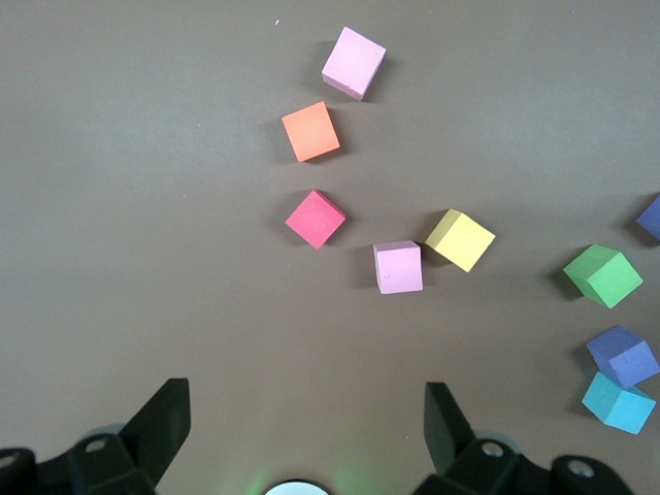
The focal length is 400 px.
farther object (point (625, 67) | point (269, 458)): point (269, 458)
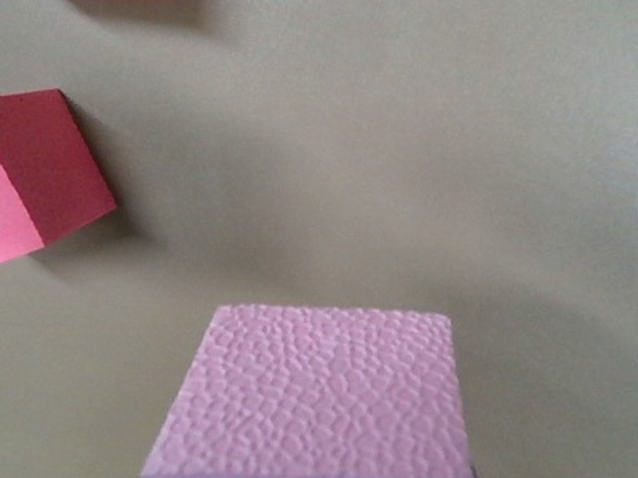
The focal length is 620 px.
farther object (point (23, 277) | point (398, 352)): point (23, 277)
